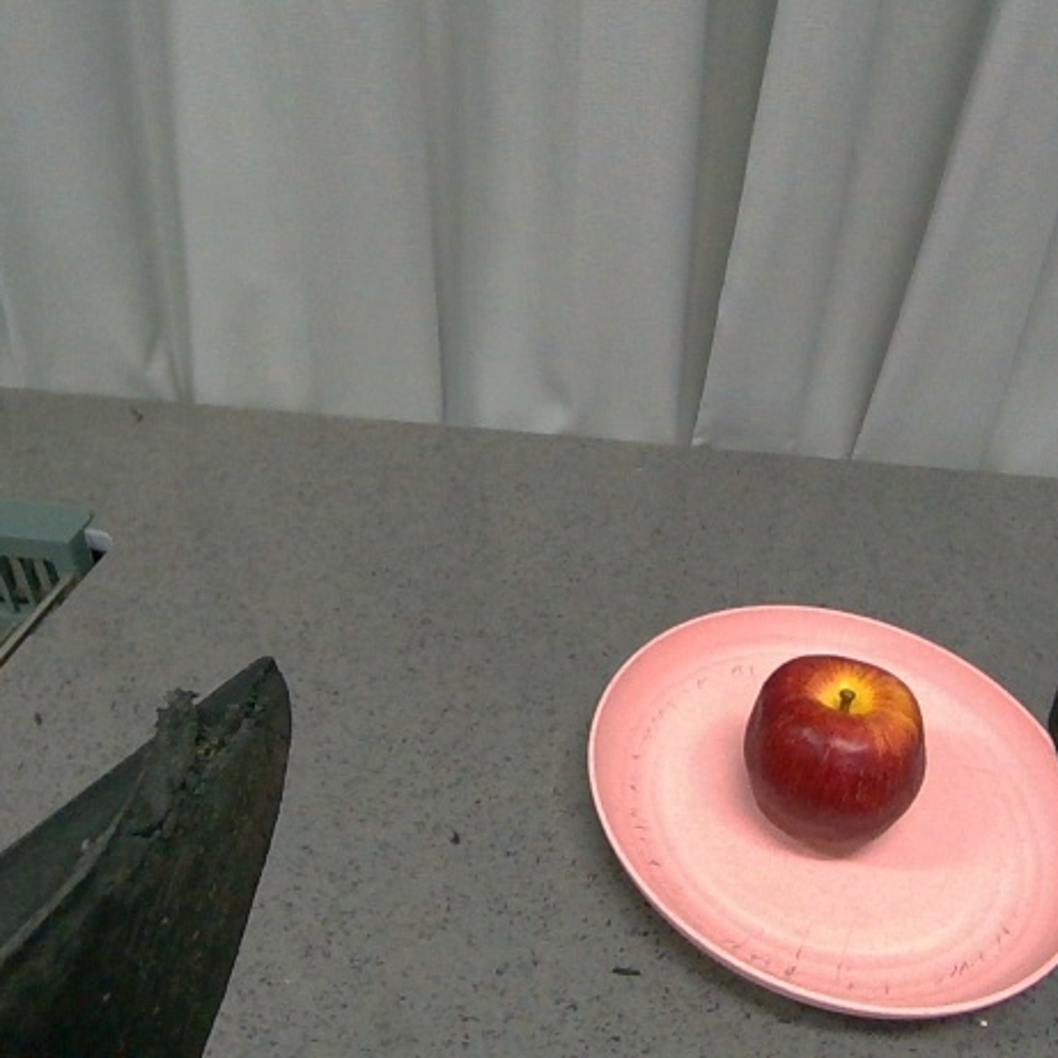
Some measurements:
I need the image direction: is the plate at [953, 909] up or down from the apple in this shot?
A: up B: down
B
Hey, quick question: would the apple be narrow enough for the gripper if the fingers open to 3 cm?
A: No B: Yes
A
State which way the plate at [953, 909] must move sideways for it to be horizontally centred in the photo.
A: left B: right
A
